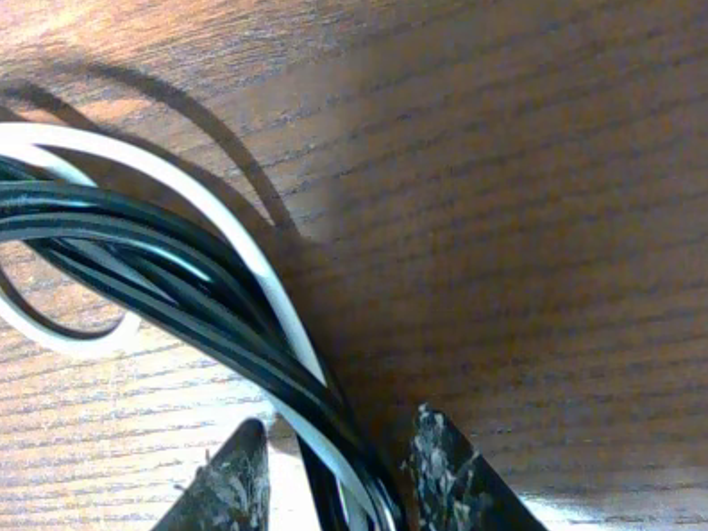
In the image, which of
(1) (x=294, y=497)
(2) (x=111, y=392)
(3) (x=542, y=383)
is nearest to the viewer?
(1) (x=294, y=497)

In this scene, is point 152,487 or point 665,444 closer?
point 665,444

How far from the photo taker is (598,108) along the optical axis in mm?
82

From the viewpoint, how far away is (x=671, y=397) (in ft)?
0.283

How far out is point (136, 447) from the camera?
0.368 feet

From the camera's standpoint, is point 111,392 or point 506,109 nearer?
point 506,109

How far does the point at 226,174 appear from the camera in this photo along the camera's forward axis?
0.097 metres

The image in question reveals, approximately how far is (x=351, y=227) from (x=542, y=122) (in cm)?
3.2

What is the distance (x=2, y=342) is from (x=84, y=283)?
1.30 inches

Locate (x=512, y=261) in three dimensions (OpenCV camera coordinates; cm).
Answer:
(2.4, -0.1, 8.8)

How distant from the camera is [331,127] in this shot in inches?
3.60

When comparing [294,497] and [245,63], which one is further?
[245,63]

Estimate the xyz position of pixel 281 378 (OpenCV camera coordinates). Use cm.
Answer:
(-1.1, 1.8, 9.0)

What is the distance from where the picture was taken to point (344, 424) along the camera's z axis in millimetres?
91

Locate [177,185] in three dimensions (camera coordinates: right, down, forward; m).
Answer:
(-0.029, -0.013, 0.096)

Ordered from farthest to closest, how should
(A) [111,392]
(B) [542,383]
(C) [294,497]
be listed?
1. (A) [111,392]
2. (B) [542,383]
3. (C) [294,497]

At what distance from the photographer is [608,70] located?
0.265 ft

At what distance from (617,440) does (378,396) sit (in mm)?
38

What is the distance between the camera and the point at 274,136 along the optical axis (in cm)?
9.4

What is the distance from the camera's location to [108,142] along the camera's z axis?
9.8 cm

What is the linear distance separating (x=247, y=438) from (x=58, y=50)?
0.247 ft

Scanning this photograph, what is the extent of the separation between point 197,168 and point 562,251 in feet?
0.197
